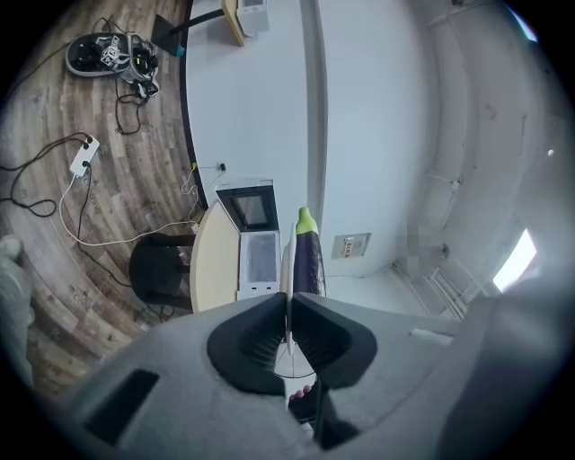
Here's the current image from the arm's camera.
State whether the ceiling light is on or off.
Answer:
The ceiling light is on.
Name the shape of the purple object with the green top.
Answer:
Elongated and rounded
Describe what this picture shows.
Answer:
A fisheye view, turned sideways, from a gripper with black fingers shows a purple toy-like eggplant with a green top, a pale table, a black stool and cables on a wood-look floor in a white-walled room.
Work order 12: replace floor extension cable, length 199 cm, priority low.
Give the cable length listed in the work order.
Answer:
199 cm
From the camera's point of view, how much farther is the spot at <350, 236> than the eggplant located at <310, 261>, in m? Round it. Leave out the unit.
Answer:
1.7
